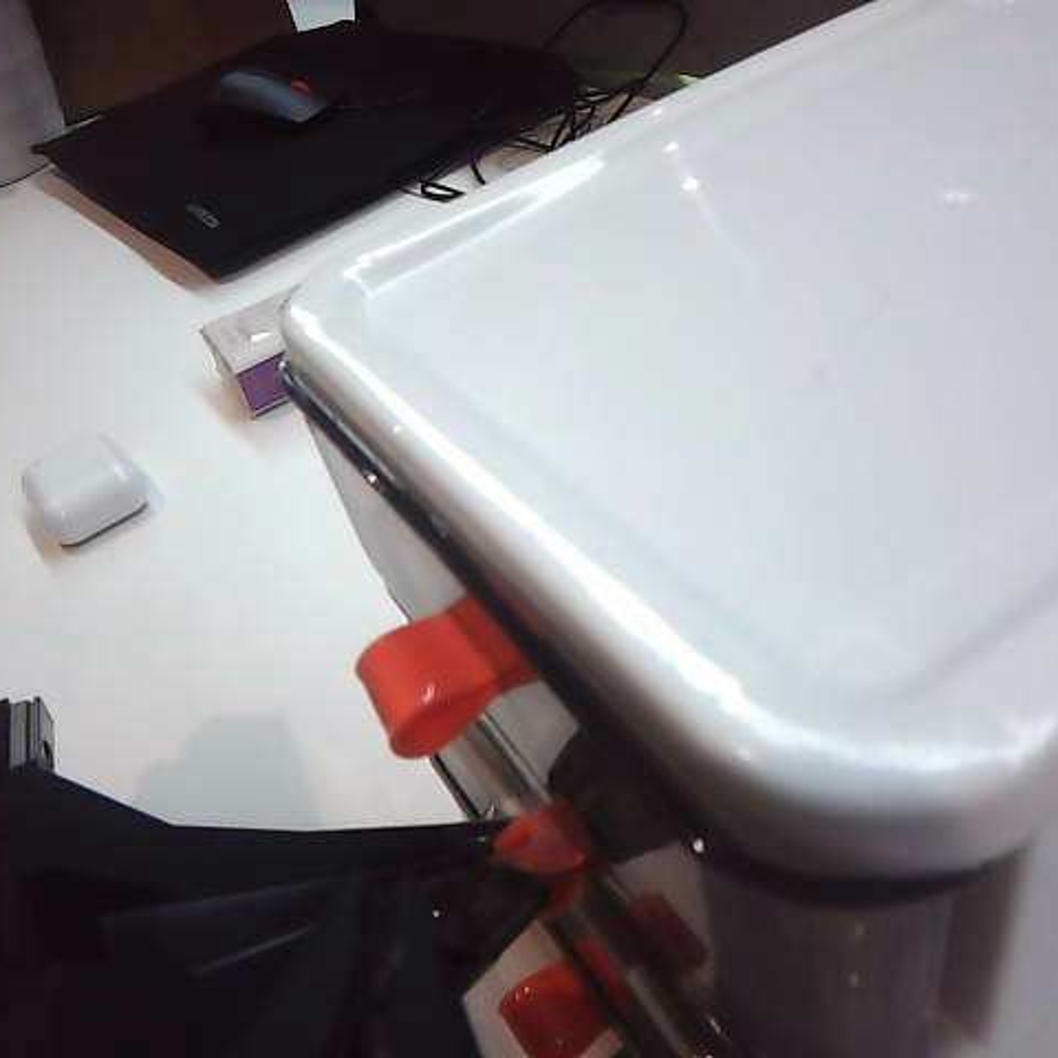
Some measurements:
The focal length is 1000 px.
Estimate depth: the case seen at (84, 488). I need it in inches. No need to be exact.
16 in
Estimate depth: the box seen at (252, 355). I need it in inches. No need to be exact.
17 in
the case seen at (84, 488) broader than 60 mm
no
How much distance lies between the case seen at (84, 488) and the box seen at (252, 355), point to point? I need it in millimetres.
91 mm
